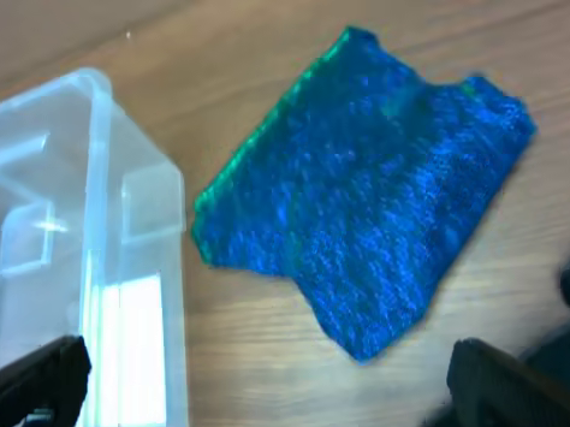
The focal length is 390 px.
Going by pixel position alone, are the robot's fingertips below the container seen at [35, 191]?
yes
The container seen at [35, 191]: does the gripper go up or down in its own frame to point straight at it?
down
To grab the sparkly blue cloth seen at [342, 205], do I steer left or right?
right
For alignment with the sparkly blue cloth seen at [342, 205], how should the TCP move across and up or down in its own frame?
5.3 cm right / 4.3 cm down
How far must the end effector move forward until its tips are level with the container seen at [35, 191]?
~29.8 cm
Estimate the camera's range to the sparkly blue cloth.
~29.0 cm
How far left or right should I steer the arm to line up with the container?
24.1 cm left
